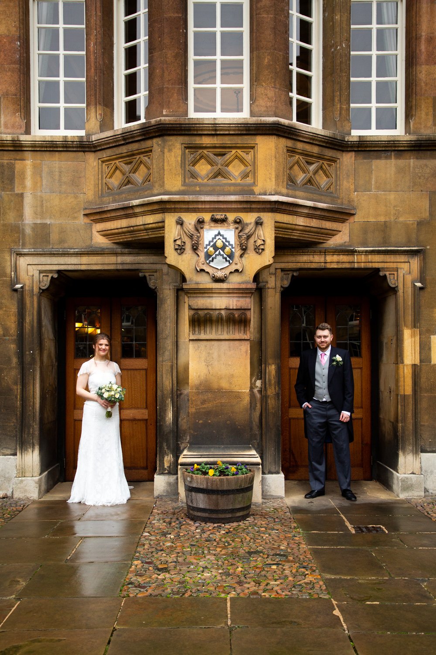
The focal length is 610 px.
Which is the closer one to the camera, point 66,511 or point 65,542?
point 65,542

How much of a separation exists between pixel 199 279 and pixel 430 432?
3401 mm

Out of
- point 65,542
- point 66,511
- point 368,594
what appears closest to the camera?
point 368,594

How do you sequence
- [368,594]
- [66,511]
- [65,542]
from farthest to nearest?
[66,511] > [65,542] > [368,594]

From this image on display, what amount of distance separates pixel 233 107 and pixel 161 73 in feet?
2.97

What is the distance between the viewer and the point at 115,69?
7633 mm

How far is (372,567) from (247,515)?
1.64m

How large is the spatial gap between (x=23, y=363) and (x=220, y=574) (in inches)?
152

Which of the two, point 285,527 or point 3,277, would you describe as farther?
point 3,277

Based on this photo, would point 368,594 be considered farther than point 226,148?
No

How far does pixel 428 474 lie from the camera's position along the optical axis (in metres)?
7.41

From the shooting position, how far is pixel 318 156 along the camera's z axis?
23.8 ft

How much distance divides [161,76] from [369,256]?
10.6 feet

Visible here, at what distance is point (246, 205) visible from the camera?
673cm

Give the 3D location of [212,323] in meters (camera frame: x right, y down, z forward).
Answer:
(-0.06, -0.05, 6.86)

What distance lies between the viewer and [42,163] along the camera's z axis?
743 cm

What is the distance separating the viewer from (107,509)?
6.85m

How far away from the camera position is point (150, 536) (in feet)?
19.0

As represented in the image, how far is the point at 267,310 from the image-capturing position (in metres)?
7.33

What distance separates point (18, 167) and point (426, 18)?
5.28 metres

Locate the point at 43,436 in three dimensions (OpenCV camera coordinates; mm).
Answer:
(-2157, 1349, 7562)

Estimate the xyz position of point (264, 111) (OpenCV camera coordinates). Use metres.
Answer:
(0.52, -2.41, 6.85)

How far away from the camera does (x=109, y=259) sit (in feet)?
24.5
